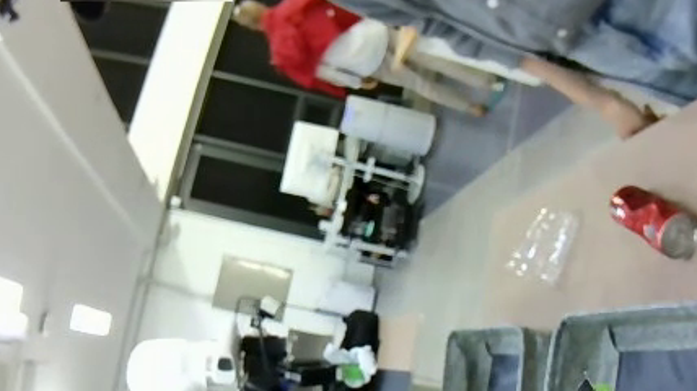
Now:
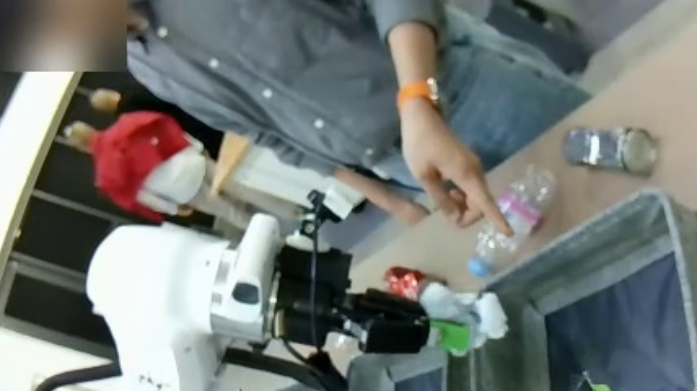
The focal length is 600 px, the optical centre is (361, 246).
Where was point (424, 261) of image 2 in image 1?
[667, 180]
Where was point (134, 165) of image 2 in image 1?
[310, 39]
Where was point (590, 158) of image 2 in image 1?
out of view
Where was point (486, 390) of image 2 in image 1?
out of view
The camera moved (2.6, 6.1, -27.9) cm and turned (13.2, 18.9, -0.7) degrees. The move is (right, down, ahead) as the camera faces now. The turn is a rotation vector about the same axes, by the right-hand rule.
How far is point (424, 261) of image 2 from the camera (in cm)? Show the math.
Match in image 1: (667, 180)
Lens distortion: too large to triangulate
Depth ≈ 101.7 cm
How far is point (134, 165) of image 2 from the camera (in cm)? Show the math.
Match in image 1: (310, 39)
Lens distortion: too large to triangulate
Depth ≈ 346.1 cm
